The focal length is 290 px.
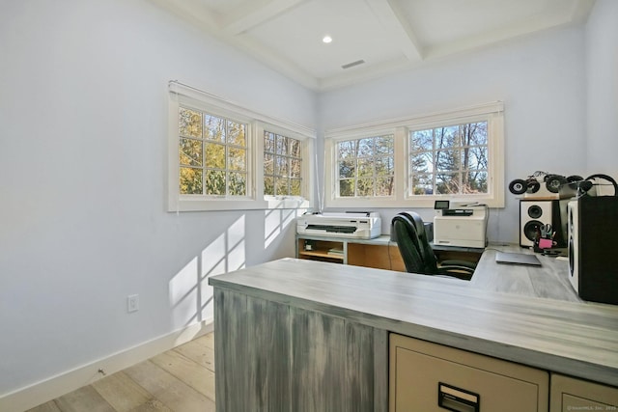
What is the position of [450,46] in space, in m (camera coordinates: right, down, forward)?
(1.44, -1.63, 2.98)

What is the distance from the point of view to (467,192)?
122 inches

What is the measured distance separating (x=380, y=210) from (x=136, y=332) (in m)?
2.71

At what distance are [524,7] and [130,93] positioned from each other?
10.5 feet

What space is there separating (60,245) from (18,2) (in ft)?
4.48

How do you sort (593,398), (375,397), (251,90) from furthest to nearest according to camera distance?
(251,90), (375,397), (593,398)

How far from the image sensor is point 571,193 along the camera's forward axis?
2295mm

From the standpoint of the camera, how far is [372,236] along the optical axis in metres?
3.13

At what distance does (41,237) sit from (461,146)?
360cm

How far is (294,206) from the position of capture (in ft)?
11.9

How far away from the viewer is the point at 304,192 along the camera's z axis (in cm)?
391

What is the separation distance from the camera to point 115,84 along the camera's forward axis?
1993mm

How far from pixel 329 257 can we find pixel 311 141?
160 centimetres

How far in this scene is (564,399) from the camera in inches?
23.0

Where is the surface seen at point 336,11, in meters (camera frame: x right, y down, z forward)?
(0.23, -1.63, 2.44)

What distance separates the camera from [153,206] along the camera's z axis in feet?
7.22

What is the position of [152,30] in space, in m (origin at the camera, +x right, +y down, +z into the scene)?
(-1.19, -1.33, 2.21)

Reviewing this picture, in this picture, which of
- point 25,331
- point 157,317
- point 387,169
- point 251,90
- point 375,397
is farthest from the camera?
point 387,169

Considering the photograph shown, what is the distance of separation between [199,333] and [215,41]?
263 centimetres

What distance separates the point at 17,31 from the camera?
160 centimetres

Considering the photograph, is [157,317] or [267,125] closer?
[157,317]

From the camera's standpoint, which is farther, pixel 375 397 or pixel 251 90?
pixel 251 90

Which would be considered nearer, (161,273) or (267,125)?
(161,273)
